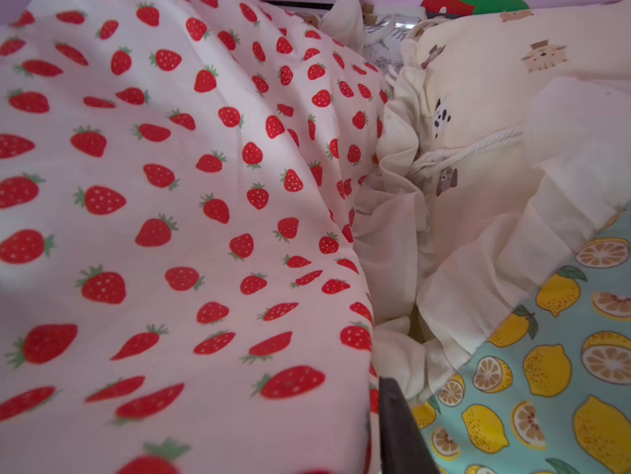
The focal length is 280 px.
[request] What's the sideways correction so the jaws line up with the lemon fabric at pixel (628, 408)?
[reply] Maybe 0.108 m right.
[request] how far forward must the claw go to be level with the lemon fabric at pixel (628, 408)
[reply] About 0.011 m.
[request] Teleop check: in the wrist view, should I jog up or down to line up with the lemon fabric at pixel (628, 408), and how far?
[reply] Jog 0.018 m down.
